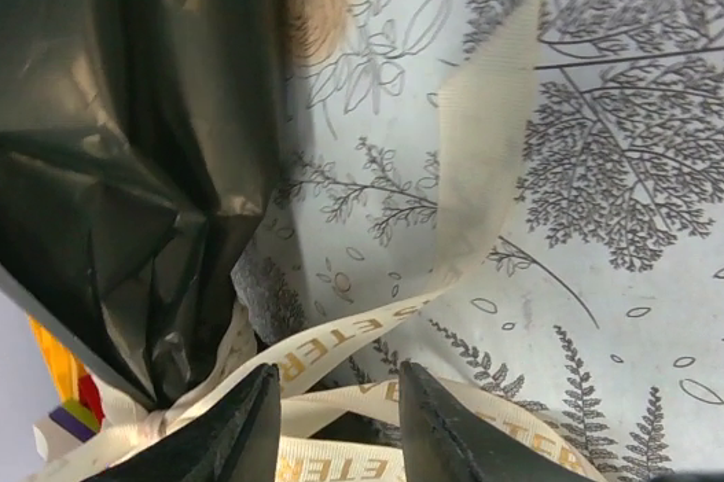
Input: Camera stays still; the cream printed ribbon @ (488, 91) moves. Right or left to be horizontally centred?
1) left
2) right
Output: 1)
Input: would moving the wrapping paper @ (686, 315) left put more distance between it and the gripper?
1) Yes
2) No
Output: 2)
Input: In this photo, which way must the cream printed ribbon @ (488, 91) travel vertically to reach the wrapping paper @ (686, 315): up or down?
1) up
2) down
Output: 2)
